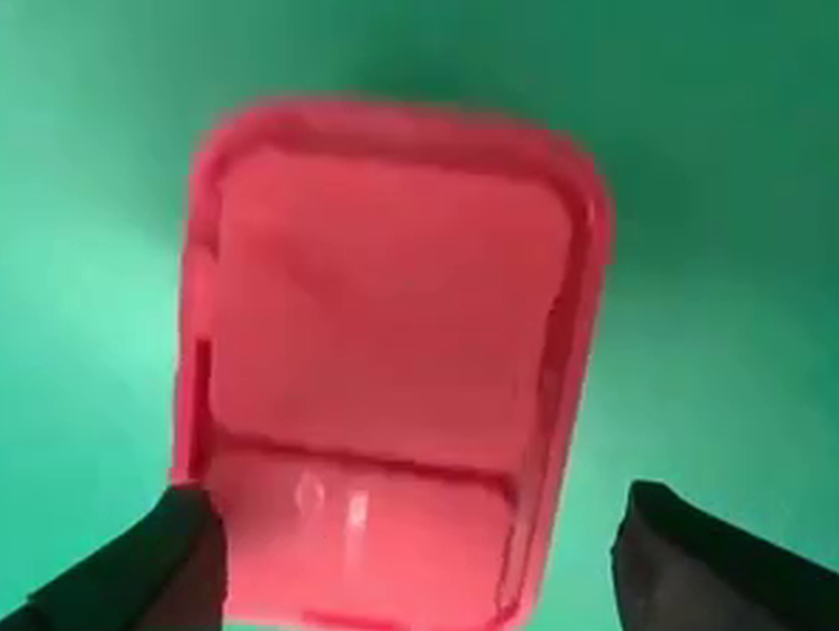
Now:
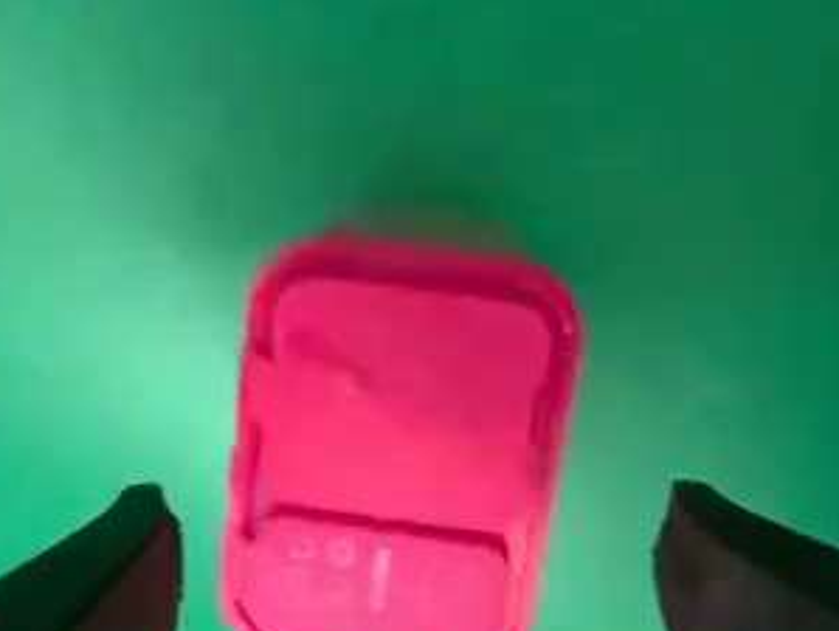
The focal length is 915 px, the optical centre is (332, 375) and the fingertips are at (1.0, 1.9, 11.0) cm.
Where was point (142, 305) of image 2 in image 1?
[92, 210]
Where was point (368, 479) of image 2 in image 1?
[343, 408]
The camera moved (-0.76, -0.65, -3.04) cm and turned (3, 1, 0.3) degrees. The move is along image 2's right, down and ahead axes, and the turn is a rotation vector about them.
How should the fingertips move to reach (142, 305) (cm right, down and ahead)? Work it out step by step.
In image 1: (92, 210)
Lens distortion: small
With the camera's turn undone = (92, 210) rotated by (-3, -1, -0.3) degrees = (76, 260)
Shift in x = 76 - 142 = -66 px
Pixels from centre = 76 - 332 = -256 px
Depth = (focal length · move right - pixels from centre · move ahead) / shift = (915 · (-0.76) - (-256) · (-3.04)) / (-66) = (-695.4 - 778.24) / (-66) = -1473.64 / (-66) = 22.3 cm
Right of the camera = (x - centre x) · depth / focal length = (142 - 332) · 22.3 / 915 = -4.6 cm
Down from the camera = (y - centre y) · depth / focal length = (305 - 375) · 22.3 / 915 = -1.7 cm
Offset = (right, down, depth) - fingertips = (-4.6, -1.7, 22.3) - (1.0, 1.9, 11.0) = (-5.6, -3.6, 11.3) cm
Between the fingers? no
